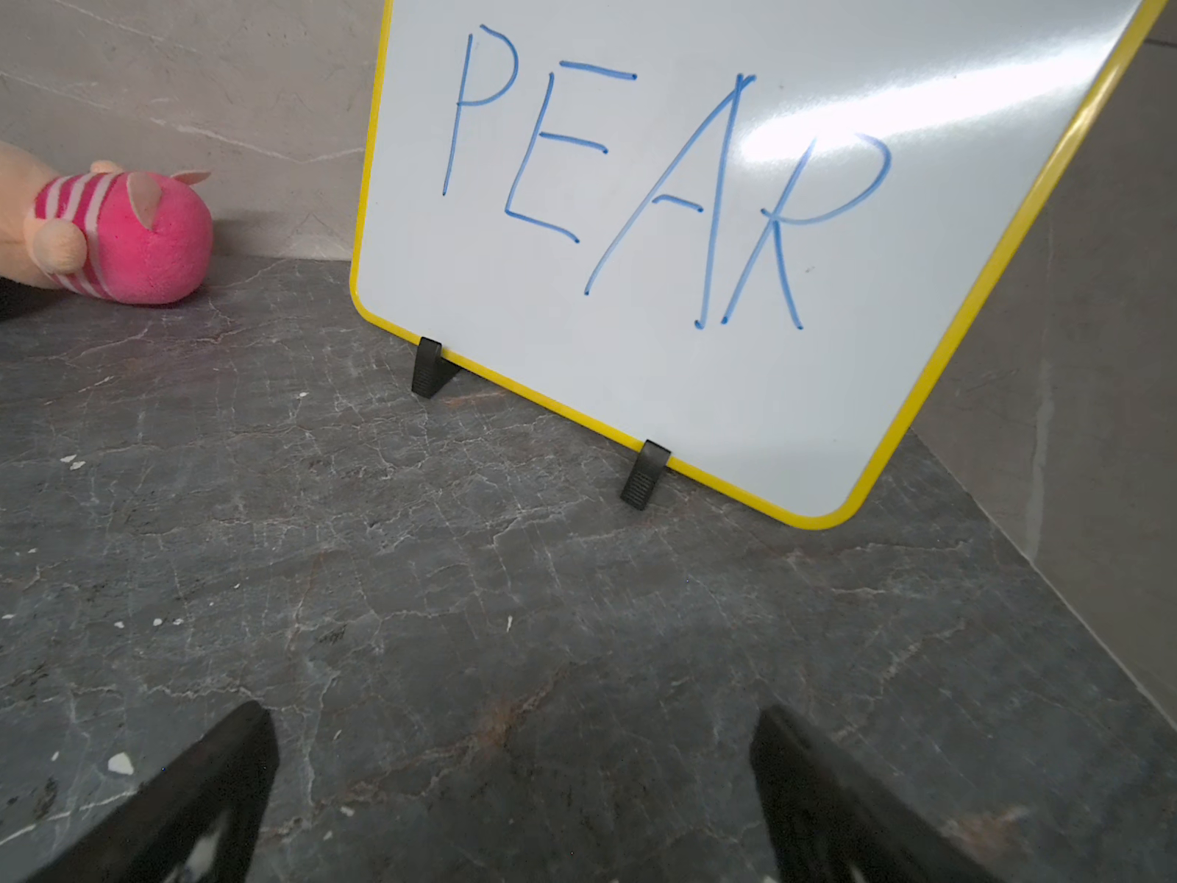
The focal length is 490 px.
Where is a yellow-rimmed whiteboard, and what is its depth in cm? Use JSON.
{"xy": [698, 213], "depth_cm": 21.2}
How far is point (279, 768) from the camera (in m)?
0.160
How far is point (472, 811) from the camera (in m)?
0.156
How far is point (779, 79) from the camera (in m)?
0.191
